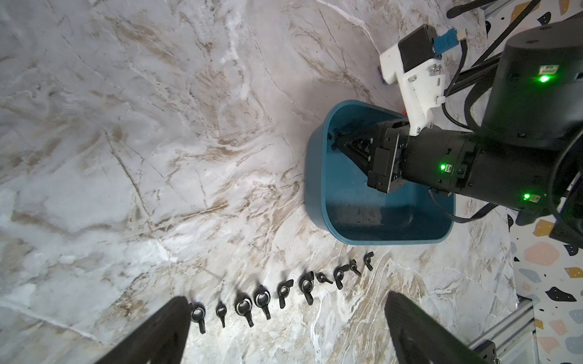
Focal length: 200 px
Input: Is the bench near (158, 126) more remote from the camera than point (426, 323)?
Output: Yes
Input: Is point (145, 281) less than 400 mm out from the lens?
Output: Yes
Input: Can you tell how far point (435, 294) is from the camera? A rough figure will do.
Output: 384 mm
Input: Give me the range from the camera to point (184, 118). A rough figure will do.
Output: 233 mm
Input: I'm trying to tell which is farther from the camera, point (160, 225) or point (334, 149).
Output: Point (334, 149)
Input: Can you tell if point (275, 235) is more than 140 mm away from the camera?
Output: Yes
